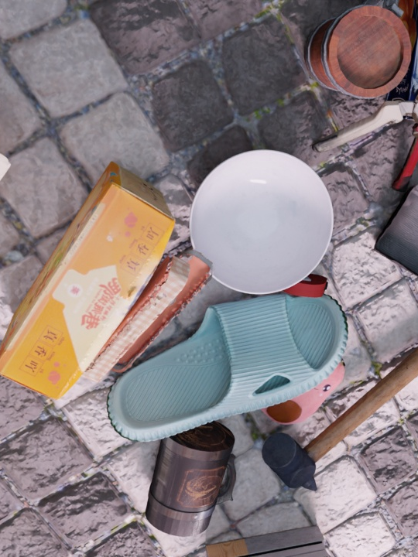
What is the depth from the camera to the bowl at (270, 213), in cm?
72.9
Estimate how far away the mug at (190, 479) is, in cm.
80.3
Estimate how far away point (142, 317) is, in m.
0.678
